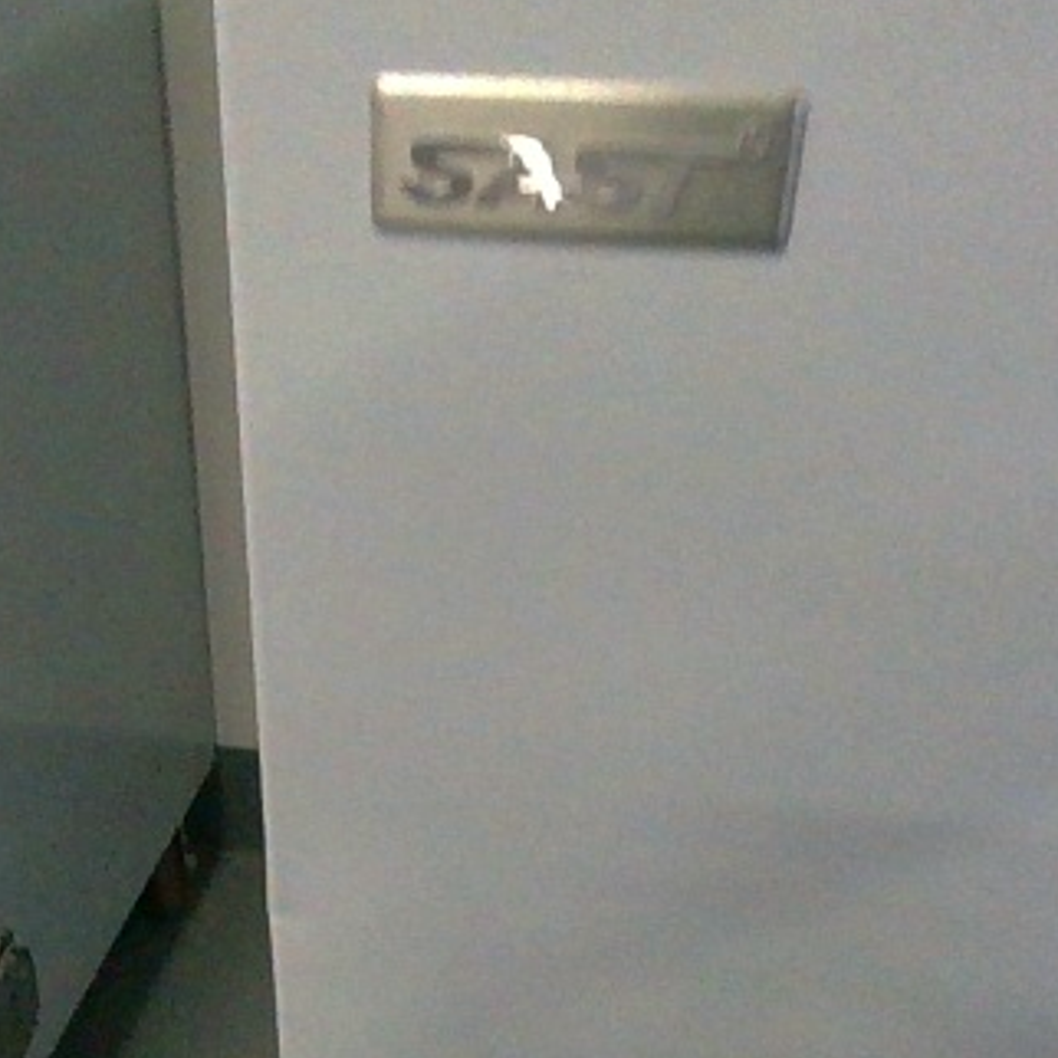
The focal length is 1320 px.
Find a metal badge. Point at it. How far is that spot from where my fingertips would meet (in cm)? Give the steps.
Where the fingertips would meet: pixel (550, 988), depth ≈ 10.2 cm
Metal badge: pixel (478, 152), depth ≈ 22.5 cm
Ahead = object depth − fingertip depth = 22.5 − 10.2 = 12.3 cm
Right of the fingertips ≈ -0.2 cm
Down from the fingertips ≈ -11.8 cm
Distance = √(ahead² + right² + down²) = √(12.3² + (-0.2)² + (-11.8)²) = 17.0 cm
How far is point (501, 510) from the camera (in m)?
0.257
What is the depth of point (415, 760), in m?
0.295
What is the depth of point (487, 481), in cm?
25.5
